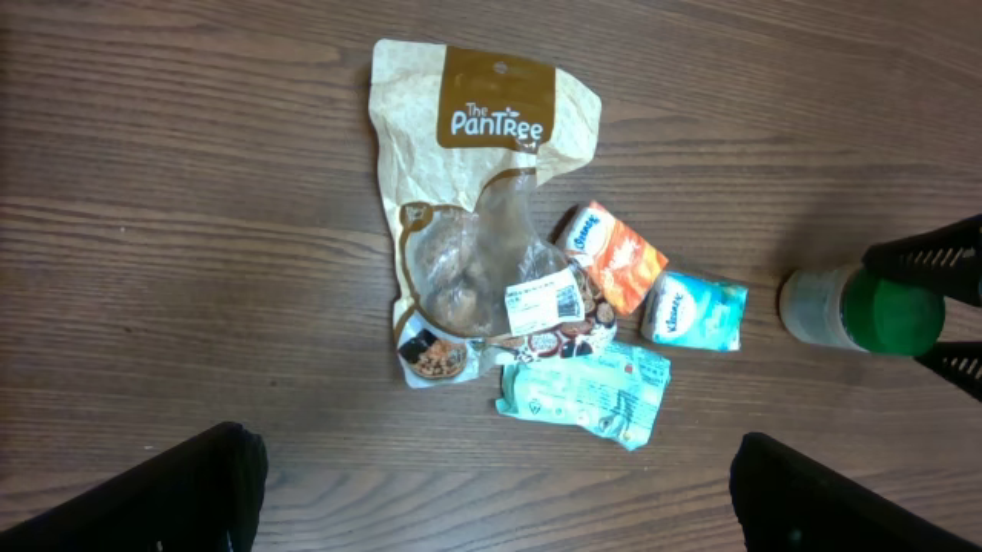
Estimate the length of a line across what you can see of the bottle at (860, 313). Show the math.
Actual span ≈ 5.7 cm
Edge pixels: (856, 350), (866, 271)
Span in the image = sqrt((866 - 856)^2 + (350 - 271)^2) = 80 px
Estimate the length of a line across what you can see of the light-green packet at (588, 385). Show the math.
Actual span ≈ 10.6 cm
Edge pixels: (514, 364), (659, 405)
Span in the image = sqrt((659 - 514)^2 + (405 - 364)^2) = 151 px
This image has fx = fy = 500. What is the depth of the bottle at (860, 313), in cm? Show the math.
Depth = focal length * actual span / span in the image = 500 * 5.7 / 80 = 35.6 cm
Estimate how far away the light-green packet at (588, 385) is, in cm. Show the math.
Depth = focal length * actual span / span in the image = 500 * 10.6 / 151 = 35.1 cm
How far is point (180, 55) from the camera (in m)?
0.308
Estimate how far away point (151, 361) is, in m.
0.304
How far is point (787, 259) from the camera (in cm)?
42.2
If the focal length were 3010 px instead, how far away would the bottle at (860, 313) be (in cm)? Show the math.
Depth = focal length * actual span / span in the image = 3010 * 5.7 / 80 = 214.5 cm
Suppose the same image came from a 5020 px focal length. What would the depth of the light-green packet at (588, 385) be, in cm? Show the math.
Depth = focal length * actual span / span in the image = 5020 * 10.6 / 151 = 352.4 cm
